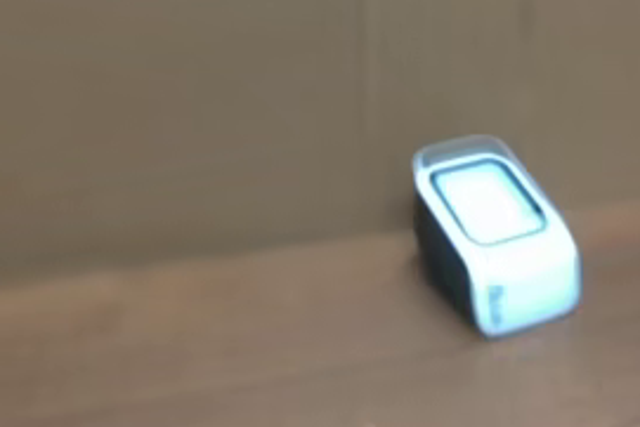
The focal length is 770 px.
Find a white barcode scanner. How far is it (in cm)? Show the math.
Pixel: (492, 232)
Edges: (461, 140), (523, 328)
Apparent span = √((523 − 461)² + (328 − 140)²) = 198 px
Real span ≈ 15.8 cm
Distance = focal length × real span / apparent span = 770 × 15.8 / 198 = 61.4 cm
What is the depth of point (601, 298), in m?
0.596
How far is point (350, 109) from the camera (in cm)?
67.4
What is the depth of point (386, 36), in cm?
65.2
